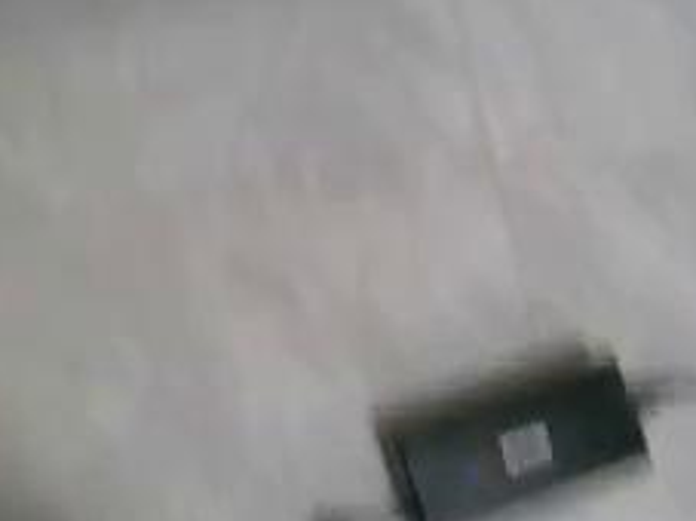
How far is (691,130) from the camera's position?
0.896 metres

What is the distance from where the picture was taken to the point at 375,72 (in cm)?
84.6

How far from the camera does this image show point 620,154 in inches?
34.55

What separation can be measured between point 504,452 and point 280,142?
0.993ft

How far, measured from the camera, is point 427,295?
81.8cm

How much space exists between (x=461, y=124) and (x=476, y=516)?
32.4cm

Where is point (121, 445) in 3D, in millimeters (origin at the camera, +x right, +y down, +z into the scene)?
(-175, 142, 749)

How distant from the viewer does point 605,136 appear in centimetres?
87.8

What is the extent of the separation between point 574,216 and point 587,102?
10.2 centimetres

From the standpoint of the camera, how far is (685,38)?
0.913 meters

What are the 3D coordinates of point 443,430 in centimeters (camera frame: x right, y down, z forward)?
(7.0, 13.0, 76.2)

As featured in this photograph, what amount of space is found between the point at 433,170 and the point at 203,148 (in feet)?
0.628

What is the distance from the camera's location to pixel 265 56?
0.828 m

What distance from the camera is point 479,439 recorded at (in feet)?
2.492

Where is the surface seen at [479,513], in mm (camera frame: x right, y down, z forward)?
(97, 190, 751)

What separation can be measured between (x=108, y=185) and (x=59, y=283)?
87mm

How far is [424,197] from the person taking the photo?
83.4cm

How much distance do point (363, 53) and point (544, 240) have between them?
0.218 m
